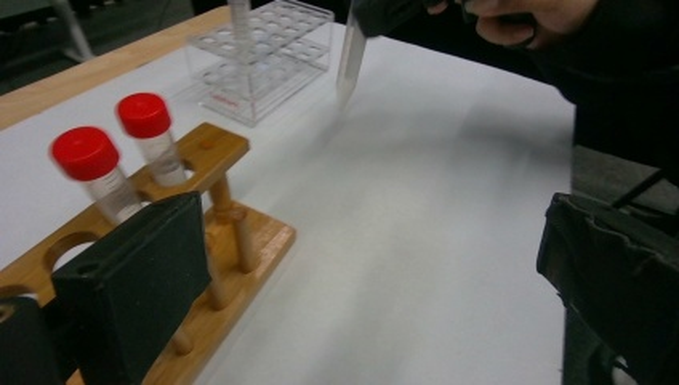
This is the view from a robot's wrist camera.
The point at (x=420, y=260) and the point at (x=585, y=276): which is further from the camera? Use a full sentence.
As for the point at (x=420, y=260) and the point at (x=585, y=276), the farther away is the point at (x=420, y=260).
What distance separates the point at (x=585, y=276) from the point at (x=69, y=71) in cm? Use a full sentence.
Taking depth into account, the point at (x=585, y=276) and the point at (x=69, y=71) are 56.8 centimetres apart.
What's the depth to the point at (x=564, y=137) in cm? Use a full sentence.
Relative to the camera, the point at (x=564, y=137) sits at a depth of 39.5 centimetres.
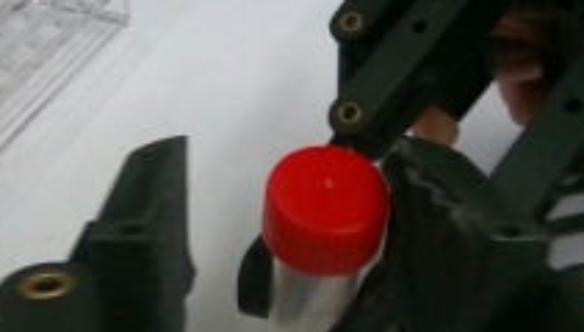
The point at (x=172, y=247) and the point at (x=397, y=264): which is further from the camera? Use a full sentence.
As for the point at (x=172, y=247) and the point at (x=397, y=264), the farther away is the point at (x=397, y=264).
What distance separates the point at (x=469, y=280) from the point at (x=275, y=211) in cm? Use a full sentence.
Taking depth into account, the point at (x=469, y=280) and the point at (x=275, y=211) are 4.1 centimetres apart.
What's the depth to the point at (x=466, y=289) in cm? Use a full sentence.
Relative to the camera, the point at (x=466, y=289) sits at a depth of 7.4 centimetres.
